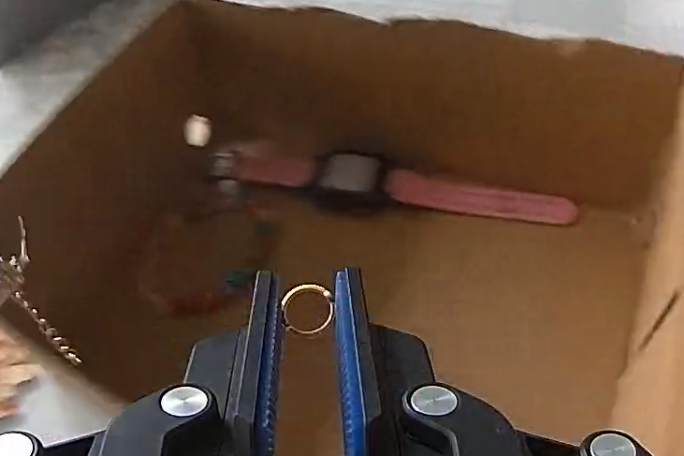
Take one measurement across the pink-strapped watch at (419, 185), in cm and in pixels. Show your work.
Physical size ≈ 20.1 cm
Edge pixels: (227, 173), (548, 194)
Apparent size = √((548 − 227)² + (194 − 173)²) = 322 px
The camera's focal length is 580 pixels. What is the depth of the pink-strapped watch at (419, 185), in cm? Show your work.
Depth = focal length × physical size ÷ apparent size = 580 × 20.1 ÷ 322 = 36.2 cm
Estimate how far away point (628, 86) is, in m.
0.251
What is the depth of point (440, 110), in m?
0.315
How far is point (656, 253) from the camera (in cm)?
24.5
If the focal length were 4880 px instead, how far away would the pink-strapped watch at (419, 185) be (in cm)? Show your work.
Depth = focal length × physical size ÷ apparent size = 4880 × 20.1 ÷ 322 = 304.6 cm
